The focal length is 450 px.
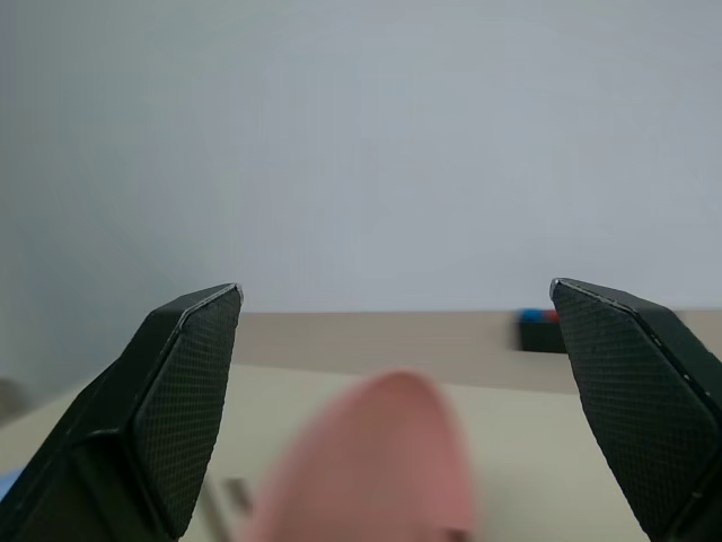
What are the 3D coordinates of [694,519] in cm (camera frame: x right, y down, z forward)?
(4.6, 3.4, 6.0)

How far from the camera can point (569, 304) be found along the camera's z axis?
0.308 ft

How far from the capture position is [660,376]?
6.4 centimetres

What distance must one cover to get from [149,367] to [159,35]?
0.89m

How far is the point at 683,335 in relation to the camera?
67 millimetres

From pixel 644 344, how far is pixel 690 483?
0.02m

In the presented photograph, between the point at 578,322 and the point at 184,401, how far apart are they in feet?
0.25

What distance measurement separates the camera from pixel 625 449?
74mm

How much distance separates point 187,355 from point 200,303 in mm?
11

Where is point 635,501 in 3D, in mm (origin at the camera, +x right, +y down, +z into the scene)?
(45, 37, 71)

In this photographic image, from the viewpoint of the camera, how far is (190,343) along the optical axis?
7.1 centimetres

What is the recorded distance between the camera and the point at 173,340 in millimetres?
67

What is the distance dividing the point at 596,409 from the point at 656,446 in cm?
1.7

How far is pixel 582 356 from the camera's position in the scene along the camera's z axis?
8.8 cm

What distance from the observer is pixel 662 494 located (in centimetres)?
6.5

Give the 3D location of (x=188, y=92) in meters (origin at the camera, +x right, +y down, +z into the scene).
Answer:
(-0.297, -0.318, 0.791)

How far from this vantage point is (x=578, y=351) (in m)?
0.09
